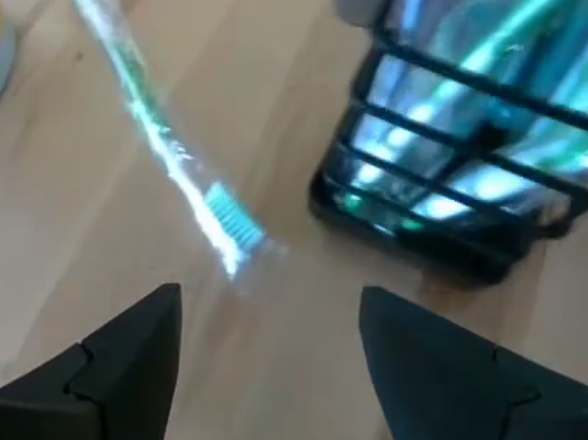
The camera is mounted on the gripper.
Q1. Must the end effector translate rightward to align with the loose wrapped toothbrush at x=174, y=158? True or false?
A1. false

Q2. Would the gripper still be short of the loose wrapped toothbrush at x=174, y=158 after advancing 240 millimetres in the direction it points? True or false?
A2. false

